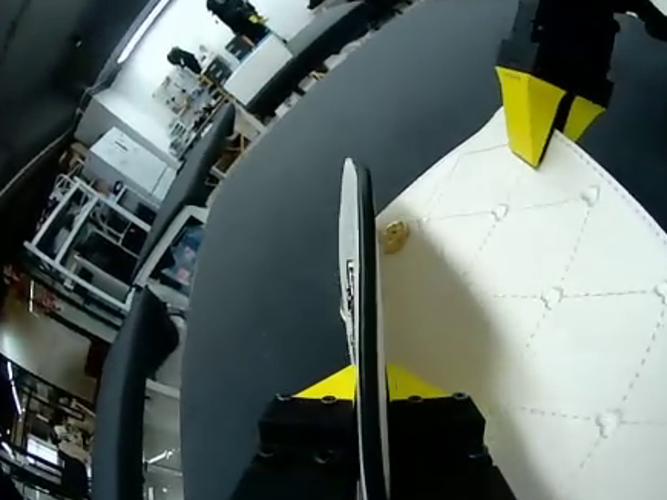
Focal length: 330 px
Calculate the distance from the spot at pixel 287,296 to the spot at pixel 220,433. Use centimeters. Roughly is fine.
16
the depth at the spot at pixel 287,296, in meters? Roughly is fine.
0.31
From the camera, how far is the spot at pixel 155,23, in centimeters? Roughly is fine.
384
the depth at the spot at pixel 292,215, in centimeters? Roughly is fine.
38
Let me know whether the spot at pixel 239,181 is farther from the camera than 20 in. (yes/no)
Yes
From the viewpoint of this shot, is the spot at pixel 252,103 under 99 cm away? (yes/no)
No
